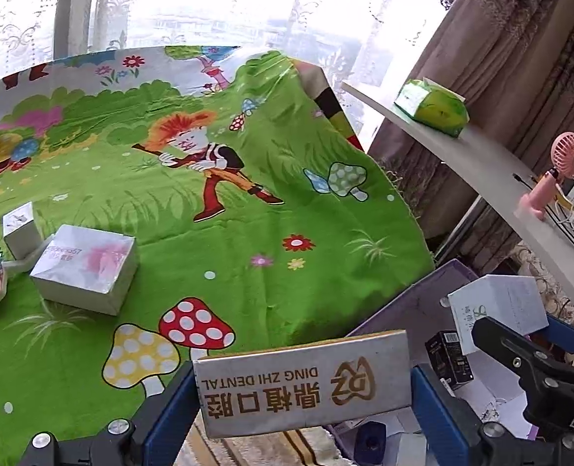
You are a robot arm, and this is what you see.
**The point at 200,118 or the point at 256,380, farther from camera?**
Given the point at 200,118 and the point at 256,380, the farther one from the lens is the point at 200,118.

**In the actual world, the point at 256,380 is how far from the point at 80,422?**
The actual distance between the point at 256,380 and the point at 80,422 is close to 17.3 centimeters.

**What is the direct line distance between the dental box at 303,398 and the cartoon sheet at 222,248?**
The straight-line distance between the dental box at 303,398 and the cartoon sheet at 222,248 is 22.9 centimeters.

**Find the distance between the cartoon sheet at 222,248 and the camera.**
Judging by eye, the cartoon sheet at 222,248 is 30.6 centimeters from the camera.

